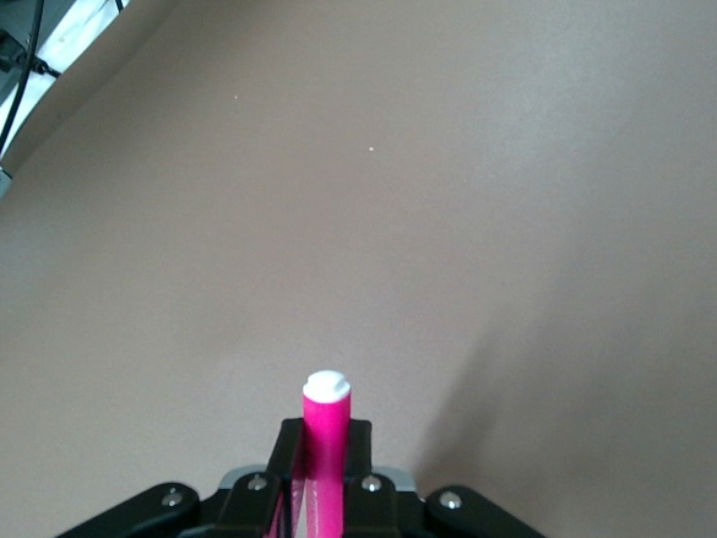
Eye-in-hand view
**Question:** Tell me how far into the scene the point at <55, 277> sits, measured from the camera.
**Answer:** approximately 388 mm

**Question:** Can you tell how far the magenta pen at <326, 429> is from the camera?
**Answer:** approximately 146 mm

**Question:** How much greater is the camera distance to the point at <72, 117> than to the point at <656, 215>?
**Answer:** approximately 124 mm

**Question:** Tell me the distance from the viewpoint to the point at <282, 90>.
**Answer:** approximately 403 mm

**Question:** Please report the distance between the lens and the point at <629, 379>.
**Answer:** approximately 286 mm

